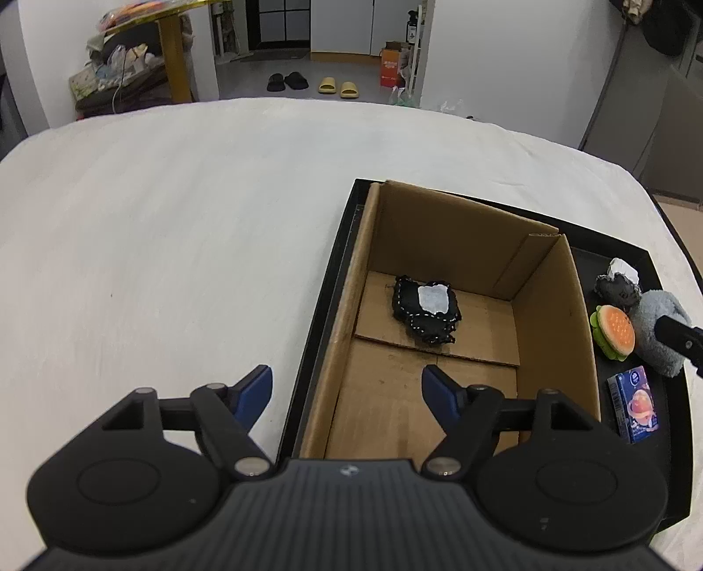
[request] What's the distance between the spot at 221,49 and the white cloth-covered table at pixel 175,219, in m? Just the number.
[reply] 2.746
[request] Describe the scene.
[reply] A black robot gripper reaches over a table with a pale covering, where an open cardboard box sits on a black tray. A black fabric item with white stitching lies in the box, and a few small items are beside it. Slippers and furniture are visible on the floor in the background.
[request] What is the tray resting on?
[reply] A table with a white covering
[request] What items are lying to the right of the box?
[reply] A toy burger, a small purple-blue packet, a fuzzy grey item and a crumpled dark-and-white item
[request] the white cloth-covered table at pixel 175,219 or the yellow side table at pixel 172,48 nearer to camera
[reply] white cloth-covered table
[request] Find the depth of the plush burger at pixel 615,331. Use m. Just the number.
[reply] 0.215
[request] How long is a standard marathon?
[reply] A standard marathon is about 42.2 kilometres, or 26.2 miles, long.
